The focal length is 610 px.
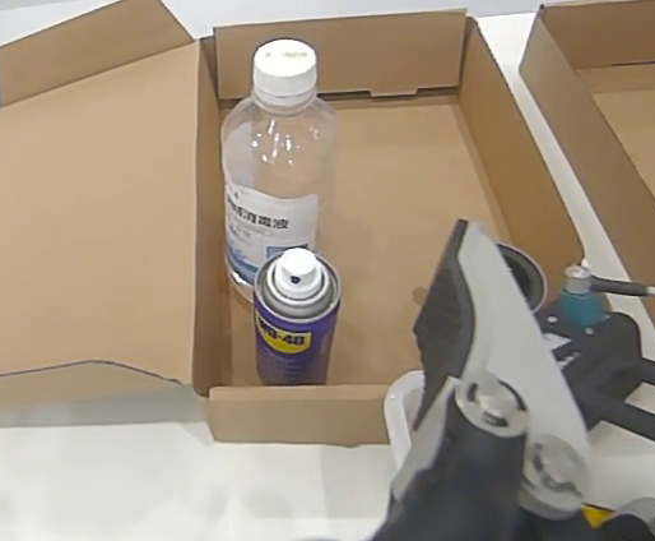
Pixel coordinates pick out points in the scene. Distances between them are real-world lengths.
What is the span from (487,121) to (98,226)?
0.299m

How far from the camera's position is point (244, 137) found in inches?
12.32

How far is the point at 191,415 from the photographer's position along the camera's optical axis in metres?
0.375

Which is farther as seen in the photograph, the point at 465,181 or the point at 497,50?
the point at 497,50

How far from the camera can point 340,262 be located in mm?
446

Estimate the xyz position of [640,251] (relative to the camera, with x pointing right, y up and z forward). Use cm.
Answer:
(18.7, 1.4, 43.9)

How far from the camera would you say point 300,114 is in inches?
12.03

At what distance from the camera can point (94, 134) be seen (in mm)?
443

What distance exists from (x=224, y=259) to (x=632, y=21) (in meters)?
0.386

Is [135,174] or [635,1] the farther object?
[635,1]

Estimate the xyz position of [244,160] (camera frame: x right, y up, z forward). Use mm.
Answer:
(-41, 57, 317)

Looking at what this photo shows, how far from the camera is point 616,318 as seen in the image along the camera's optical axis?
28.6 centimetres

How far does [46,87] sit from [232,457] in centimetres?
35.4

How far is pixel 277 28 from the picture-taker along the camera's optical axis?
19.38 inches

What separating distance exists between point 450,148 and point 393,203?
2.95 inches

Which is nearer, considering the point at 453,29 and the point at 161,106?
the point at 161,106

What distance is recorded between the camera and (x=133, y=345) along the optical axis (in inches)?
13.19

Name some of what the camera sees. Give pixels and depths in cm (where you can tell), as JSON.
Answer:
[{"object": "blue spray can", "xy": [297, 322], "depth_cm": 31.6}, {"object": "upright clear bottle", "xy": [277, 166]}]
